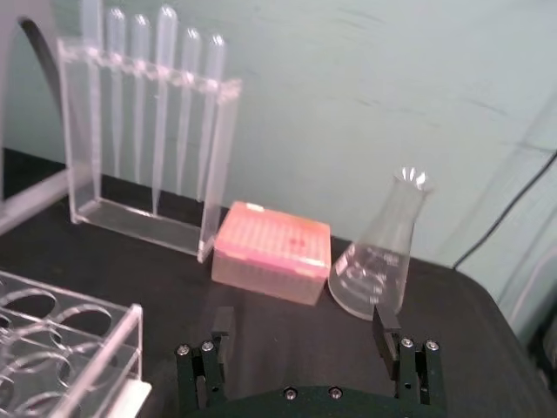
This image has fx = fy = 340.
estimated 3D distance, the conical flask @ x=379, y=262 to the pink tip box @ x=271, y=252	0.104 meters
the point at x=380, y=65 range from camera	0.644 meters
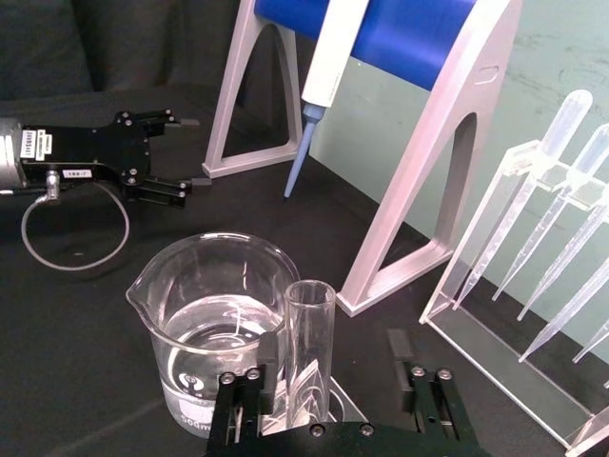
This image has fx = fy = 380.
estimated 3D distance, the point at x=319, y=132 to the point at x=149, y=42	0.448 meters
the point at x=207, y=57 range from camera	0.759 meters
